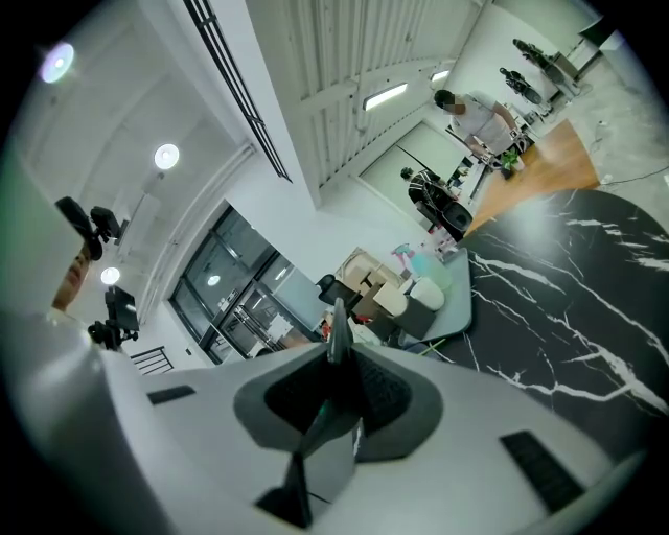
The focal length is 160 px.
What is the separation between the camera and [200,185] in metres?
2.757

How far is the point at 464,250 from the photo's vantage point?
455mm

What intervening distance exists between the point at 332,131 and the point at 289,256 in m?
2.481

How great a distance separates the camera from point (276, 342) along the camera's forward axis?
3319 mm

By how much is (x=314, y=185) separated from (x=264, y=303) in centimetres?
278.4

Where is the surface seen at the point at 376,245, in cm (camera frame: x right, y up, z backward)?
(77.7, 42.2, -311.2)

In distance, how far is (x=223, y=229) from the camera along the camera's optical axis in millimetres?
3576

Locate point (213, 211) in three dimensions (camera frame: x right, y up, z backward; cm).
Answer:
(-317.9, 138.6, -328.0)

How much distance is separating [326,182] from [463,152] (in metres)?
4.607

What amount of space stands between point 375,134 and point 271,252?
383.3cm

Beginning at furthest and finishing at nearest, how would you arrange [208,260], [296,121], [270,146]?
[208,260] > [270,146] > [296,121]

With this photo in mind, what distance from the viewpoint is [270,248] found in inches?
135.80

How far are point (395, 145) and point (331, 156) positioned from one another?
238.0 cm

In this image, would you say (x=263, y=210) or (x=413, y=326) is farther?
(x=263, y=210)

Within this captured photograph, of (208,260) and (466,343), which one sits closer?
(466,343)

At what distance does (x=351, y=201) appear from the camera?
3.223 meters

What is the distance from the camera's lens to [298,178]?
2265mm

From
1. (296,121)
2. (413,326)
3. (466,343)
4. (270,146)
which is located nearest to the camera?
(466,343)

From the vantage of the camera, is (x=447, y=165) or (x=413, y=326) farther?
(x=447, y=165)

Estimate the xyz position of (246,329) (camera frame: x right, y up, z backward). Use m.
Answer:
(-2.233, -1.549, -3.340)

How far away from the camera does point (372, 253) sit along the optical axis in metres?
3.098

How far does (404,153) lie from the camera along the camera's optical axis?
3635mm

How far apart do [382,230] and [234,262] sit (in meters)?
3.553
